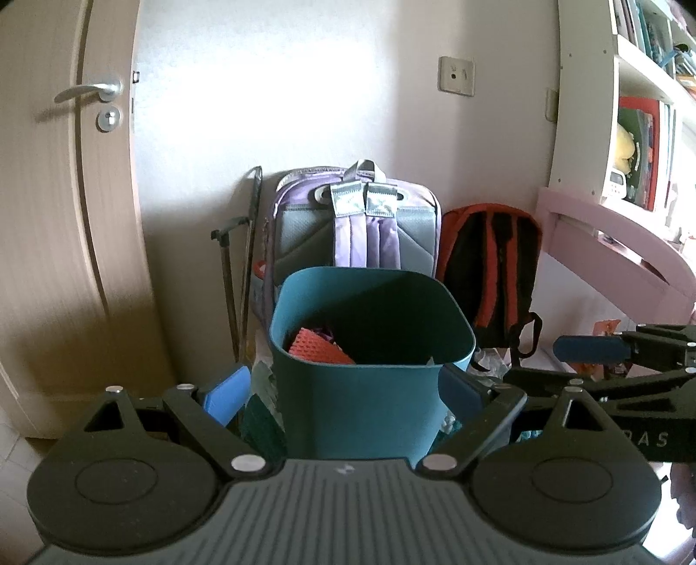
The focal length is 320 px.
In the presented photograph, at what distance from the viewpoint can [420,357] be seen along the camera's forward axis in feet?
1.62

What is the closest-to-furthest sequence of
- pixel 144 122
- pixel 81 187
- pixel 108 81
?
1. pixel 108 81
2. pixel 81 187
3. pixel 144 122

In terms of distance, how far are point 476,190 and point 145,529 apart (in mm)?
789

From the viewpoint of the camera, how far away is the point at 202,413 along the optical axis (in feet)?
0.26

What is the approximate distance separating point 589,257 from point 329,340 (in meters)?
0.57

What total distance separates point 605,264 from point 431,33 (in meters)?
0.60

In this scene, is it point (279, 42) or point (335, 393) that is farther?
point (279, 42)

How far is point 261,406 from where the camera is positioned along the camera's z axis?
588 mm

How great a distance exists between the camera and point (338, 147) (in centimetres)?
63.4

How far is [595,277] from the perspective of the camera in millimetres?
522

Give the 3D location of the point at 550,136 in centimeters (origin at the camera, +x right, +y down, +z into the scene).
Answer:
(52.2, -38.4, 62.5)

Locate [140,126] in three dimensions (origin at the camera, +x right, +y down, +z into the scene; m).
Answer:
(-0.449, -0.364, 0.556)

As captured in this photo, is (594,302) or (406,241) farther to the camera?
(594,302)

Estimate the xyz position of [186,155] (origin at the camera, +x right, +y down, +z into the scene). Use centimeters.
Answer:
(-33.8, -29.1, 60.9)

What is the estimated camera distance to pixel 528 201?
70.2 cm

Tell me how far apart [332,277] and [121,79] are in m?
0.57

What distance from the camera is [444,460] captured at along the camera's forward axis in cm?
5.8

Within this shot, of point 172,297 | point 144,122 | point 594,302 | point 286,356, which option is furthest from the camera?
point 594,302

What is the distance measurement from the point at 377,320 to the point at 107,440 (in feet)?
1.55

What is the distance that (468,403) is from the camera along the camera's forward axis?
102mm

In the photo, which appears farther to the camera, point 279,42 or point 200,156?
point 200,156

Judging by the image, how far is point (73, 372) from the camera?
0.65 metres

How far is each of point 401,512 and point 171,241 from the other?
2.579ft
